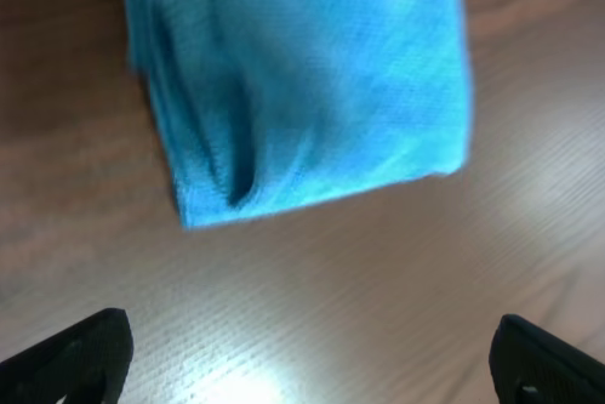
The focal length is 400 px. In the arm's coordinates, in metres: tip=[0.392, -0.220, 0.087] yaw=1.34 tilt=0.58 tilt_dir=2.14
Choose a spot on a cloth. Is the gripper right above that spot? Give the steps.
Cloth: pixel (303, 66)
Going straight down, the gripper lands at: (218, 254)
Error right in the picture ≈ 0.021 m
Error up in the picture ≈ 0.077 m
Picture right, in the arm's axes = (cos(yaw), sin(yaw)) = (cos(1.34), sin(1.34)) = (0.229, 0.973)
Picture up, in the arm's axes = (-sin(yaw), cos(yaw)) = (-0.973, 0.229)
Move = error right × picture right + error up × picture up = 0.021 × (0.229, 0.973) + 0.077 × (-0.973, 0.229) = (-0.070, 0.038) m
New position = tip + move = (0.392, -0.220) + (-0.070, 0.038) = (0.322, -0.182) m
Distance to move = √((-0.070)² + 0.038²) = 0.080 m
Lined up (within 0.02 m)? 0.080 ≥ 0.02, so no
